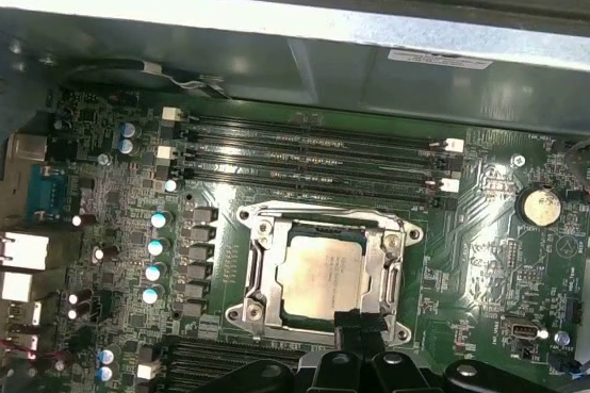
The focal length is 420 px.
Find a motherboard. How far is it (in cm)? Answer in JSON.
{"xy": [235, 222], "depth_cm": 23.6}
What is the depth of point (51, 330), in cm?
23.0
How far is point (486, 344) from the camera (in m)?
0.234
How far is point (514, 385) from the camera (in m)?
0.102
